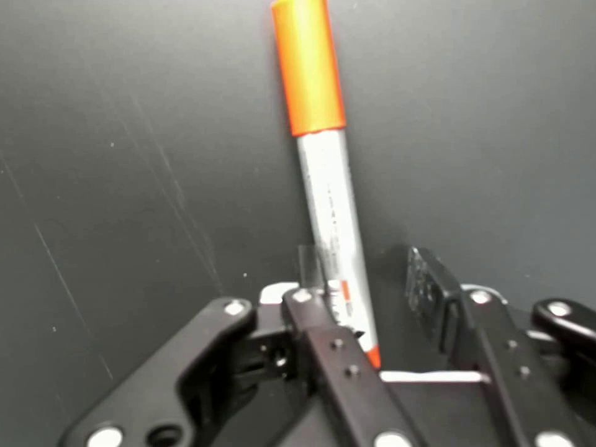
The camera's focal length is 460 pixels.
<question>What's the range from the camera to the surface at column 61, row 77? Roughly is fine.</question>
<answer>0.17 metres.</answer>
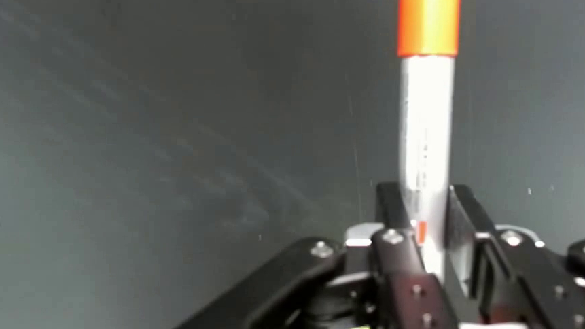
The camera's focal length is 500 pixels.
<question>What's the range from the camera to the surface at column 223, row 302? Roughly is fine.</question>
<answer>0.10 metres.</answer>
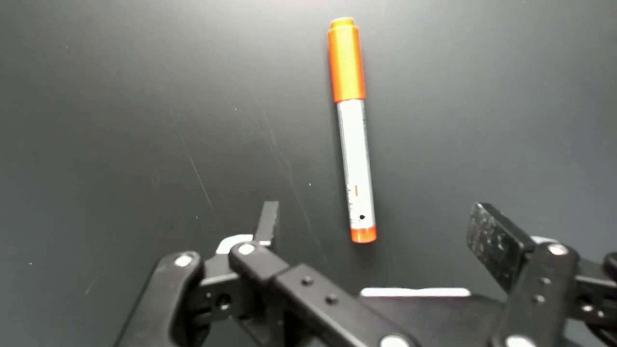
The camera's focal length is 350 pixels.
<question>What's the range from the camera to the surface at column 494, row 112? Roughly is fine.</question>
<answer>0.23 metres.</answer>
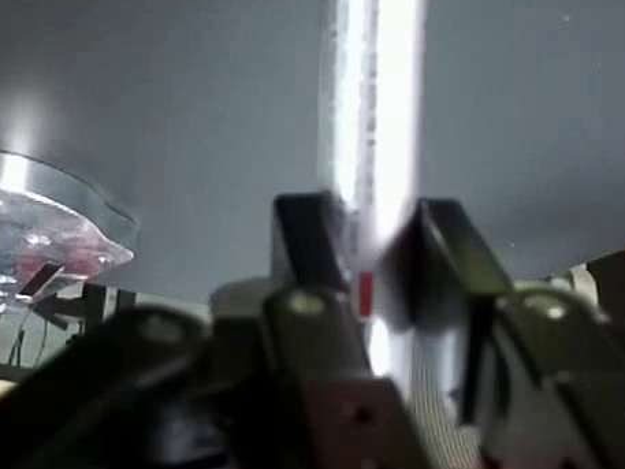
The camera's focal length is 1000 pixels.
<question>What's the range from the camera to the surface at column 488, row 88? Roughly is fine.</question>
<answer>0.43 metres.</answer>
